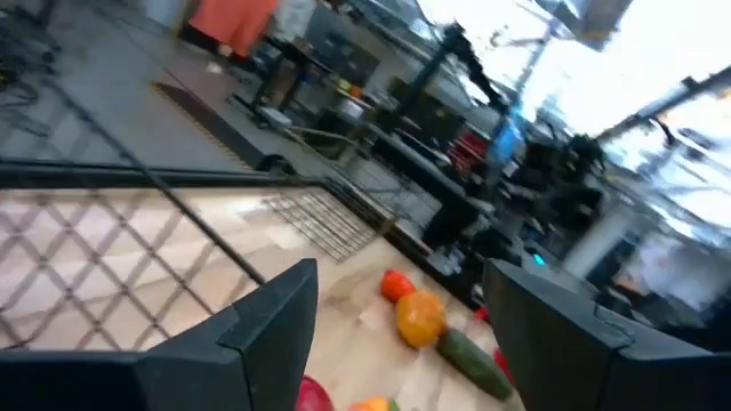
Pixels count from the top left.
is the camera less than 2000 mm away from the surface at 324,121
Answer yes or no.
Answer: no
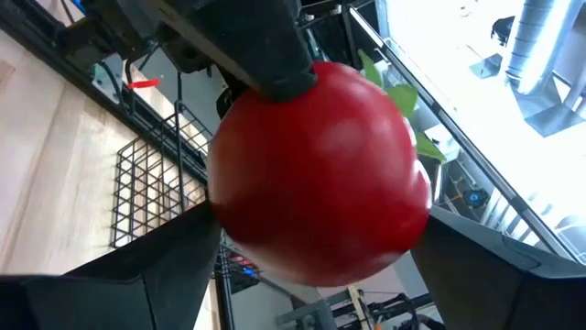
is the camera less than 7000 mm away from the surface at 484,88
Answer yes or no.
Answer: yes
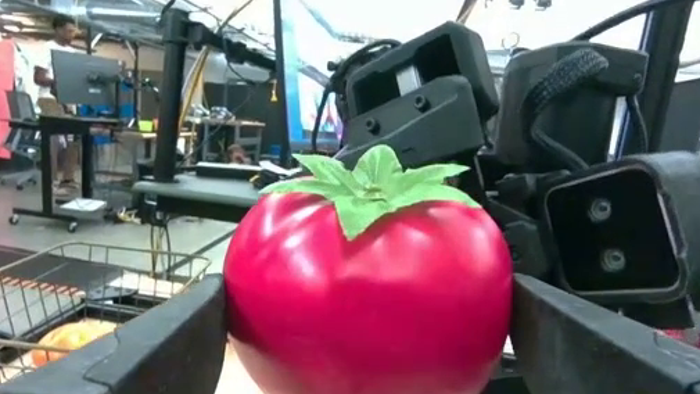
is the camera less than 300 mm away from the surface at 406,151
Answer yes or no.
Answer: yes
